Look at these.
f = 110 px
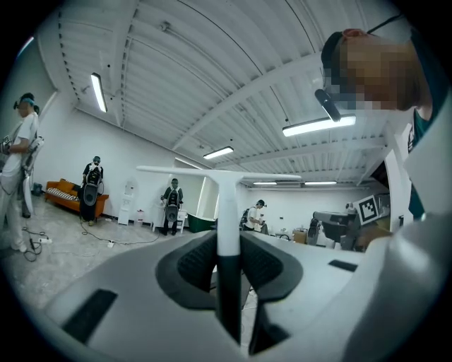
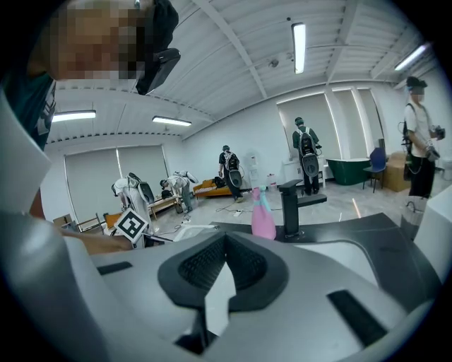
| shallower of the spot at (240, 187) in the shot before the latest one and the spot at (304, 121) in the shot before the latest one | the spot at (304, 121) in the shot before the latest one |
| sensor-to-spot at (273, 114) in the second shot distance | 2.57 metres |
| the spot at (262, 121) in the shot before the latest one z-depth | 1.78 metres |
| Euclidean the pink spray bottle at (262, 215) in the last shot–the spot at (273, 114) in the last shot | 3.19 metres |
